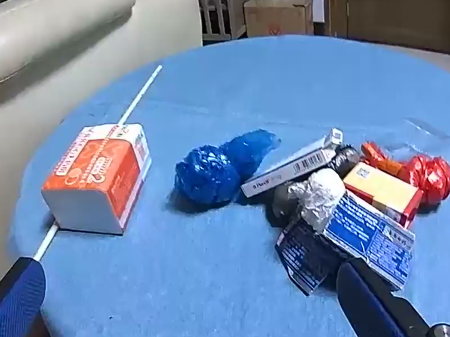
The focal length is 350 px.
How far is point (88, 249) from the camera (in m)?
0.379
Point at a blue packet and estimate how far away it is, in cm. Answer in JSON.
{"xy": [368, 234], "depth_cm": 26.5}
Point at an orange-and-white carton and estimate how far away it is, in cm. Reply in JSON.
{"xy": [100, 178], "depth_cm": 36.1}
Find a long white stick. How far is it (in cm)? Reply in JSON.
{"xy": [139, 97], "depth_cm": 67.6}
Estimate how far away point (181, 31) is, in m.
1.020
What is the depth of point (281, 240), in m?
0.334
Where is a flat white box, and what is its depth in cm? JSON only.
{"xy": [287, 169], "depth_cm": 35.7}
